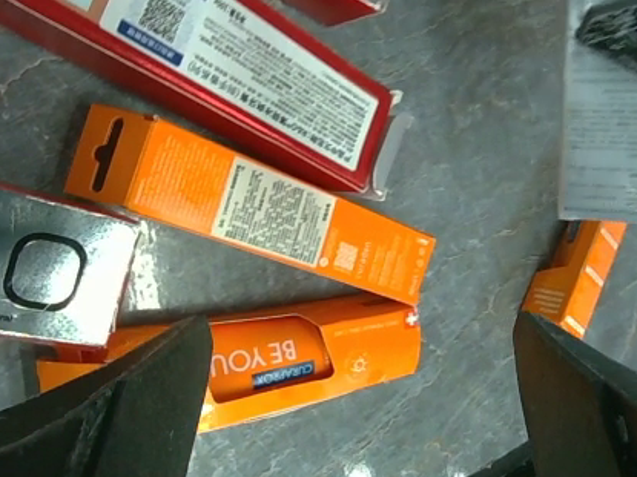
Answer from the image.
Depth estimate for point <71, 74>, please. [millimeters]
243
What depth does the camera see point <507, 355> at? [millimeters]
417
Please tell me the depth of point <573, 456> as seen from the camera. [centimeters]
10.2
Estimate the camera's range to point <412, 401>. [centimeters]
36.8
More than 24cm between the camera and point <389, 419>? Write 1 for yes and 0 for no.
1
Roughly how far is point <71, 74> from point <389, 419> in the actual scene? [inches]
9.8
